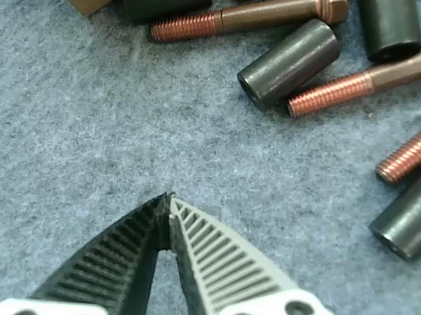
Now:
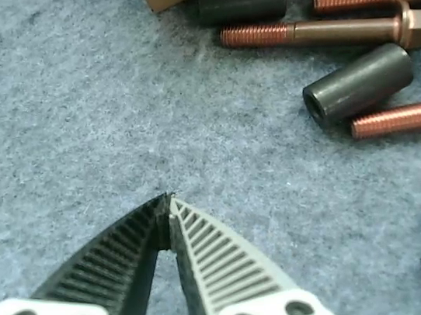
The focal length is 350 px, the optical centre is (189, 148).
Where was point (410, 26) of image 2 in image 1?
[330, 0]
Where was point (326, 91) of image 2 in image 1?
[256, 75]
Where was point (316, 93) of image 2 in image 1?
[247, 78]
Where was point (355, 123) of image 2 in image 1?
[291, 103]
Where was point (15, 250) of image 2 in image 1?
out of view
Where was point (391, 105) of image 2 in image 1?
[325, 80]
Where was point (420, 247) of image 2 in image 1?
[368, 215]
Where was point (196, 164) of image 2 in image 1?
[145, 164]
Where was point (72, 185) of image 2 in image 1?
[25, 200]
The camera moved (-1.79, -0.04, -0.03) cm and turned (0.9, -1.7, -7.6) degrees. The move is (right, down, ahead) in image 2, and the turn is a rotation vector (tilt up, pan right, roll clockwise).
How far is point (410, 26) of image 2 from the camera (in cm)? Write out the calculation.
Same point in image 1: (330, 0)
Lens distortion: small
Without the rotation = (330, 0) rotated by (-0.9, 1.7, 7.6) degrees = (360, 25)
Shift in x = 360 − 410 = -50 px
Pixels from centre = 360 − 189 = 171 px
Depth = (focal length × move right − pixels from centre × move ahead) / shift = (350 × (-1.79) − 171 × (-0.03)) / (-50) = (-626.5 − (-5.13)) / (-50) = -621.37 / (-50) = 12.4 cm
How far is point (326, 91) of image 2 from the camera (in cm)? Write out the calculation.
Same point in image 1: (256, 75)
Lens distortion: small
Without the rotation = (256, 75) rotated by (-0.9, 1.7, 7.6) degrees = (275, 90)
Shift in x = 275 − 326 = -51 px
Pixels from centre = 275 − 189 = 86 px
Depth = (focal length × move right − pixels from centre × move ahead) / shift = (350 × (-1.79) − 86 × (-0.03)) / (-51) = (-626.5 − (-2.58)) / (-51) = -623.92 / (-51) = 12.2 cm
